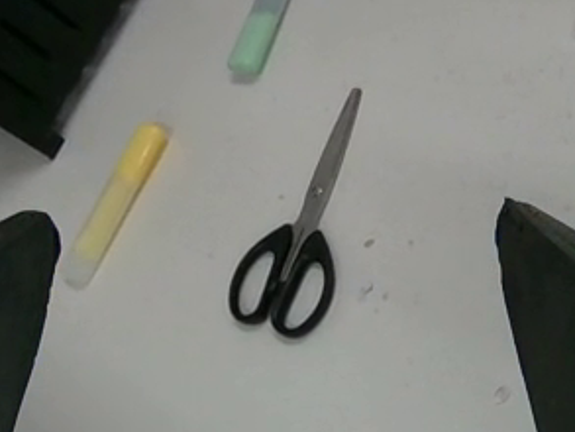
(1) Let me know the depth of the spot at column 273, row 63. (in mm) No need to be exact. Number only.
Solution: 521
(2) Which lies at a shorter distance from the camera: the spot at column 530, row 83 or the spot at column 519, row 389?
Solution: spot at column 519, row 389
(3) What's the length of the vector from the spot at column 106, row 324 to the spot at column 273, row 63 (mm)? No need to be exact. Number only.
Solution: 202
